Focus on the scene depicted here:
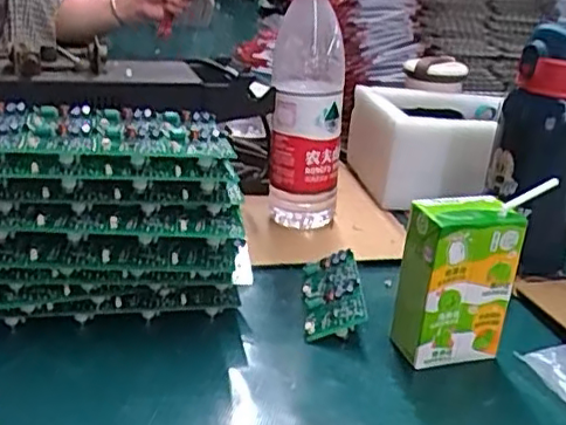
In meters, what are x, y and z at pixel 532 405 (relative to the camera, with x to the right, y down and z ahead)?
(0.158, 0.122, 0.434)

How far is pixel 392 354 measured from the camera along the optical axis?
1.544 ft

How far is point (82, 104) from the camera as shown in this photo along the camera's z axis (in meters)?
0.511

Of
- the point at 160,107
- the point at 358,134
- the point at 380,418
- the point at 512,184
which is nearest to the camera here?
the point at 380,418

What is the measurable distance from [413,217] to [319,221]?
206mm

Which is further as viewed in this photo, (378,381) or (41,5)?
(41,5)

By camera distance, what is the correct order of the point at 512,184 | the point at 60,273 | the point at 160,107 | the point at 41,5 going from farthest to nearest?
the point at 41,5 > the point at 512,184 > the point at 160,107 > the point at 60,273

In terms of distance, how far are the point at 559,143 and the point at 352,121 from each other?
0.774ft

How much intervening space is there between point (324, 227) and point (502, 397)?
235 millimetres

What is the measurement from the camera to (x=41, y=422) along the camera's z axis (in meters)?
0.390

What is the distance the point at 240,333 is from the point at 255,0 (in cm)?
152.8

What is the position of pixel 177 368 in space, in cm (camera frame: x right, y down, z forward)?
(-6.8, 10.1, 44.6)

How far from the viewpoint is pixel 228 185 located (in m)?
0.478

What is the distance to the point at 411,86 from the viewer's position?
2.733 feet

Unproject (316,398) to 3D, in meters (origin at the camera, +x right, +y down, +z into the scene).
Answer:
(0.021, 0.115, 0.423)

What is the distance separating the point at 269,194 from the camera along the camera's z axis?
62.9 centimetres

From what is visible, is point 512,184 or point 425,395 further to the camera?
point 512,184

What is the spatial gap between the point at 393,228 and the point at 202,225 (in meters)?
0.237

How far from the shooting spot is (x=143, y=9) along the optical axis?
1238mm

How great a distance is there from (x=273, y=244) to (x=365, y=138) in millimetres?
197

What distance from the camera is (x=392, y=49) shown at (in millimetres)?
952

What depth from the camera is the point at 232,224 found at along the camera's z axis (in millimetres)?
470

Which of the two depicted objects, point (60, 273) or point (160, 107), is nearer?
point (60, 273)
